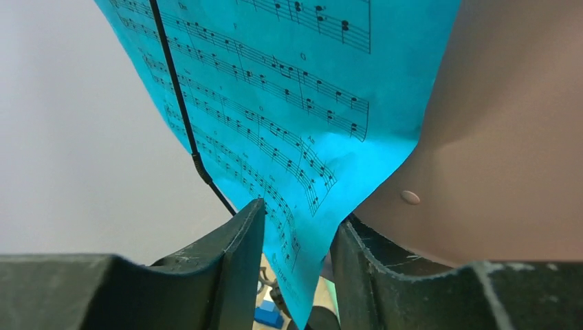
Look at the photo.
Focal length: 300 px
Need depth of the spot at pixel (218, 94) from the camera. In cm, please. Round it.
Approx. 16 centimeters.
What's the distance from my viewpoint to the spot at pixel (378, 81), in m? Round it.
Approx. 0.09 meters.
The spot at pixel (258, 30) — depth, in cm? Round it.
Approx. 11 centimeters.
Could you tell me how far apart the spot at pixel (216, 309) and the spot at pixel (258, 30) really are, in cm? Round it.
Approx. 10 centimeters.
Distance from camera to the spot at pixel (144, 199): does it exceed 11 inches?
Yes.
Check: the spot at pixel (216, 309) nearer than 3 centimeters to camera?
No.
